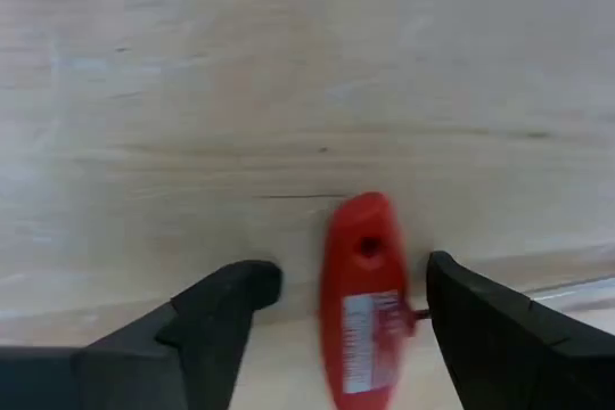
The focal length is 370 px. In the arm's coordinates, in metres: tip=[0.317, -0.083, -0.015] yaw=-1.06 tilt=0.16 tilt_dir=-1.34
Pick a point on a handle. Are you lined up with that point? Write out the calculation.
Handle: pixel (363, 298)
Where the gripper would land: (342, 272)
Gap right in the picture ≈ 0.003 m
Gap up in the picture ≈ -0.001 m
Picture right, in the arm's axes = (cos(yaw), sin(yaw)) = (cos(-1.06), sin(-1.06)) = (0.489, -0.872)
Picture up, in the arm's axes = (-sin(yaw), cos(yaw)) = (0.872, 0.489)
Move = gap right × picture right + gap up × picture up = 0.003 × (0.489, -0.872) + (-0.001) × (0.872, 0.489) = (0.001, -0.003) m
Target = tip + move = (0.317, -0.083) + (0.001, -0.003) = (0.318, -0.086) m
Distance to move = √(0.001² + (-0.003)²) = 0.003 m
Lined up (within 0.02 m)? 0.003 < 0.02, so yes
